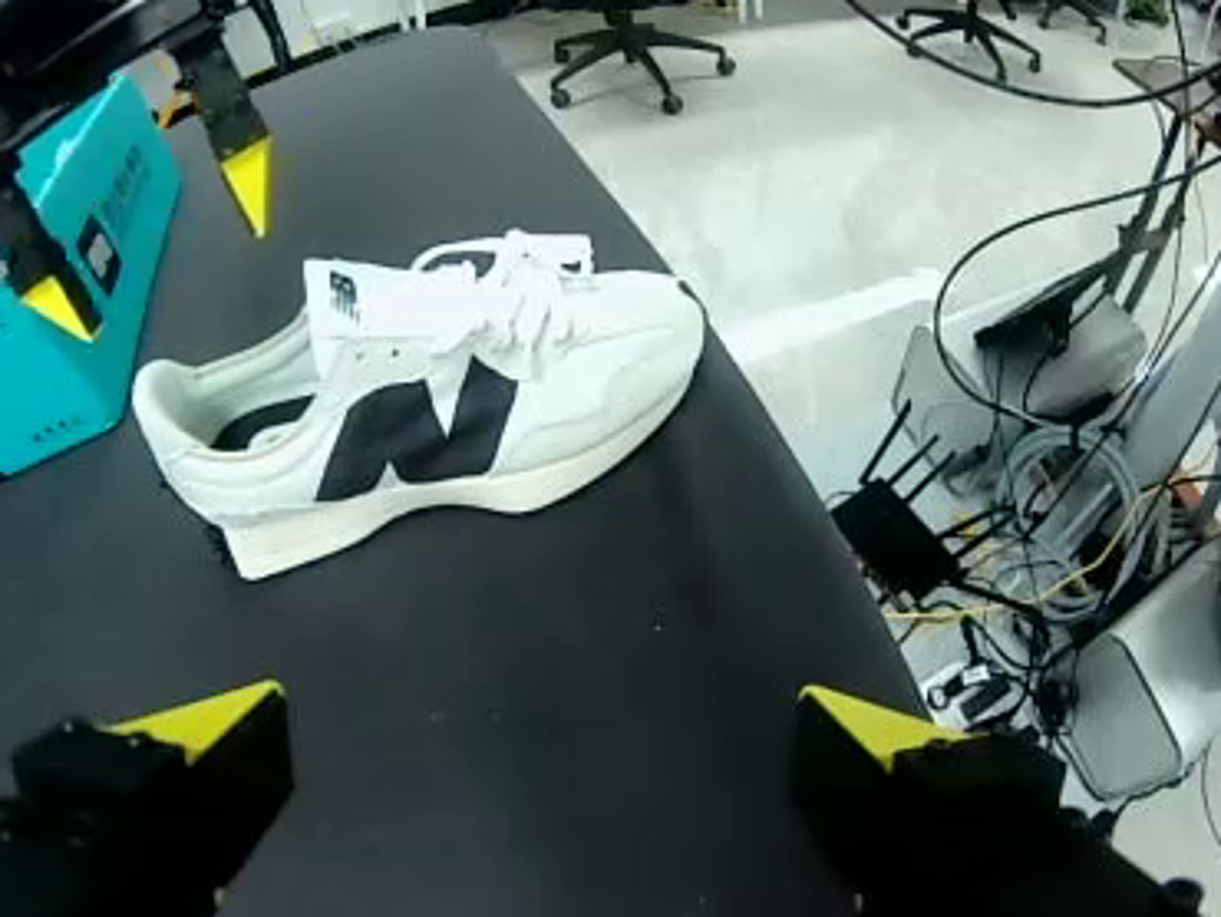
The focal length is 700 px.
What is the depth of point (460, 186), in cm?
55.2
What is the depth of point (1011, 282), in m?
1.387
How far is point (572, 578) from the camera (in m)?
0.328
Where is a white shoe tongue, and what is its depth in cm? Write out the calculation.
Location: (358, 305)
Edge pixels: (308, 318), (473, 318)
Span in pixels = 473 - 308 = 165 px
True span ~ 7.3 cm
Depth = focal length * true span / span in pixels = 700 * 7.3 / 165 = 31.0 cm
